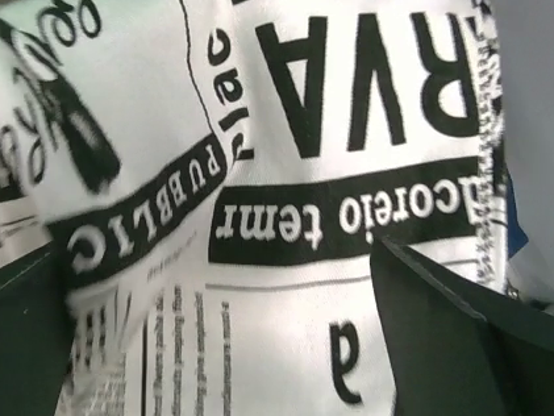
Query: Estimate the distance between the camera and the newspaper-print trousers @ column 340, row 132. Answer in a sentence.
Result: From the lens, the newspaper-print trousers @ column 340, row 132 are about 19.6 cm away.
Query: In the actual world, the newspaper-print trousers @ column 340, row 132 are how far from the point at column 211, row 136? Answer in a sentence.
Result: Taking depth into account, the newspaper-print trousers @ column 340, row 132 and the point at column 211, row 136 are 5.0 cm apart.
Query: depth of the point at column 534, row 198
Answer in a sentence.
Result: The distance from the camera to the point at column 534, row 198 comes out to 41.9 cm.
